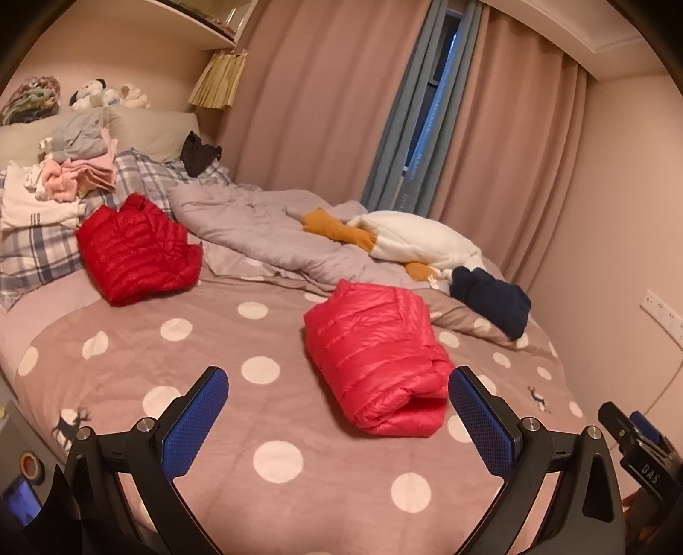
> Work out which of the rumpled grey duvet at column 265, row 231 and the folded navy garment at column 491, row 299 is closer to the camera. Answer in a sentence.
The folded navy garment is the nearer one.
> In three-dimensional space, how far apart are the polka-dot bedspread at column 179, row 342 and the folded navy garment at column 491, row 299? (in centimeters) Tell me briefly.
Best guess: 82.0 centimetres.
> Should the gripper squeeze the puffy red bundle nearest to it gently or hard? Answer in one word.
Gently
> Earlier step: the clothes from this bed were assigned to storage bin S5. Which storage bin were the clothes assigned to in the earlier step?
The clothes were assigned to storage bin S5.
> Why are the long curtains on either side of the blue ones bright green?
They aren't green; those long curtains are a dusty pink.
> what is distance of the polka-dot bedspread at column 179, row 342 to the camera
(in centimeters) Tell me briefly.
Roughly 40.3 centimetres.
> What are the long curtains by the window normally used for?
Blocking light and giving privacy
